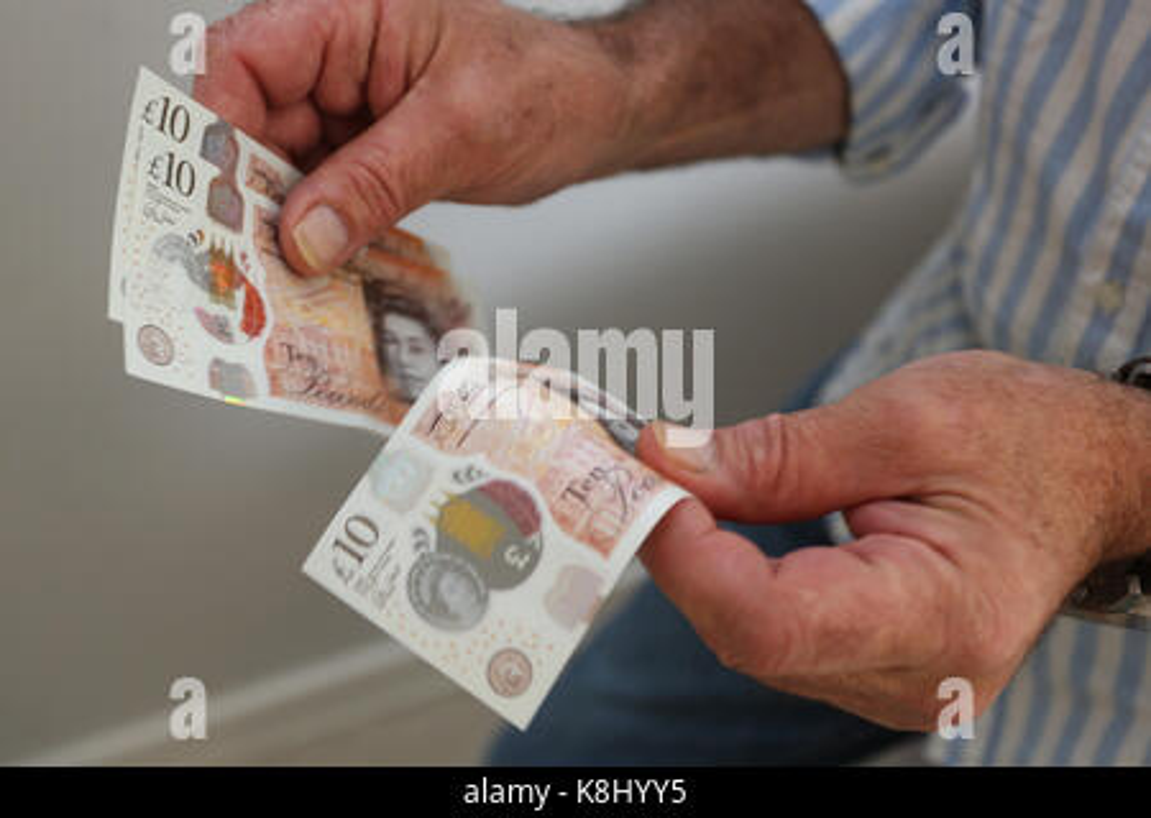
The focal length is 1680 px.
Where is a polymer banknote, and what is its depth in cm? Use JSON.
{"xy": [494, 525], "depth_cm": 42.7}
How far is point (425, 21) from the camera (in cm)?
48.6
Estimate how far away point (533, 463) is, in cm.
42.8
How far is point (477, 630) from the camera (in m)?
0.418
